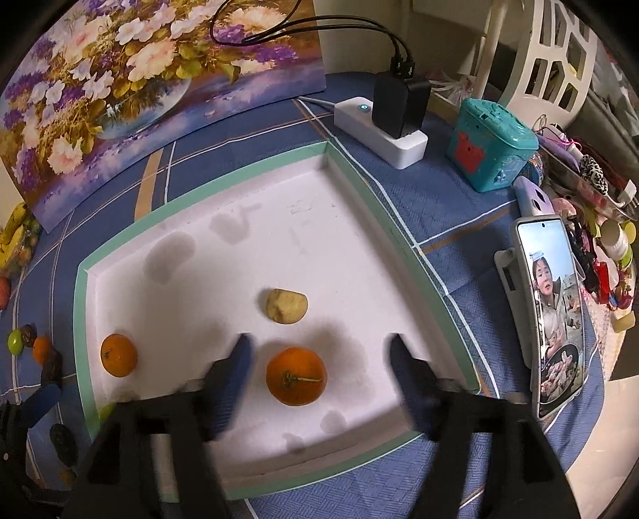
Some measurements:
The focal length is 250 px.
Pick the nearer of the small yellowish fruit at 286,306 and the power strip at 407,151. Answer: small yellowish fruit
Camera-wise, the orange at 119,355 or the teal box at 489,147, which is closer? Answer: orange
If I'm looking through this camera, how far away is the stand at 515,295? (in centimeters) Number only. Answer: 16.4
